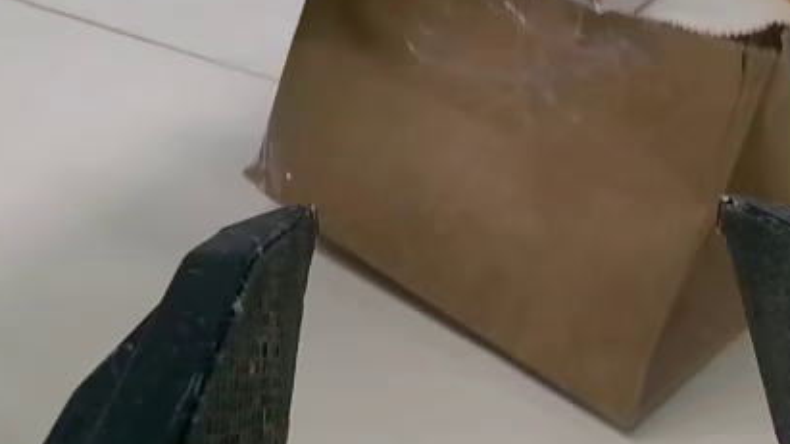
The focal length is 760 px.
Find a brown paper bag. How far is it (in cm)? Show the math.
Pixel: (527, 204)
Opposite edges: (468, 334), (582, 3)
Size in the image = √((582 − 468)² + (334 − 3)²) = 350 px
True size ≈ 13.1 cm
Depth = focal length × true size / size in the image = 760 × 13.1 / 350 = 28.4 cm
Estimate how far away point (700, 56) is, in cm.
22.9
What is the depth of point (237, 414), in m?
0.068
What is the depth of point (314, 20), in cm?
33.3
